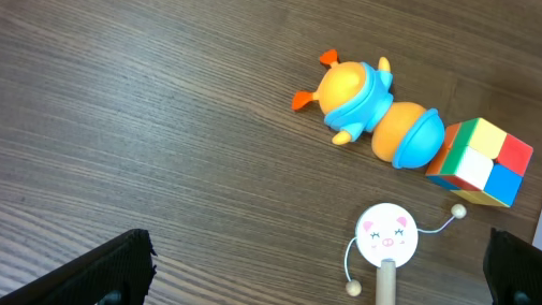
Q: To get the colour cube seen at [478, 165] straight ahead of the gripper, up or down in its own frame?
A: Go down.
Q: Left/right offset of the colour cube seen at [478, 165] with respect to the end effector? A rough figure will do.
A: 11 centimeters right, approximately.
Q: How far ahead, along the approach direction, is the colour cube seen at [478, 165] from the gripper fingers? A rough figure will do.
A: 14 centimeters in the pointing direction.
